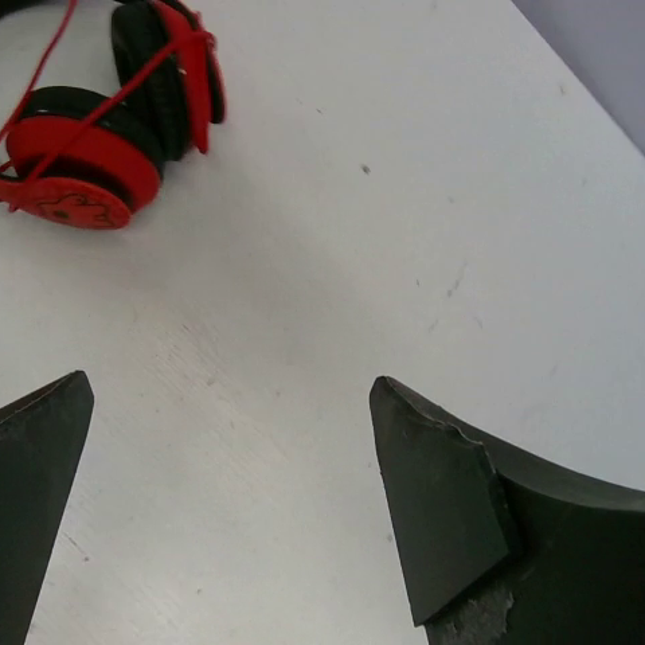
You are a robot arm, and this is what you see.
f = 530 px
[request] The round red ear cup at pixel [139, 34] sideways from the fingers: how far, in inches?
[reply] 2.2in to the left
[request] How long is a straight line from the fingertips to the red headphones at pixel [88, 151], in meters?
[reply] 0.182m
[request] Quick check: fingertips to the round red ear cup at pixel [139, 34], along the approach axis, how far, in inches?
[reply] 8.6in
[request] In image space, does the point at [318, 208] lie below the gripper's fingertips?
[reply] no
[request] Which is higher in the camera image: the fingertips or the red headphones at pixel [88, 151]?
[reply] the red headphones at pixel [88, 151]
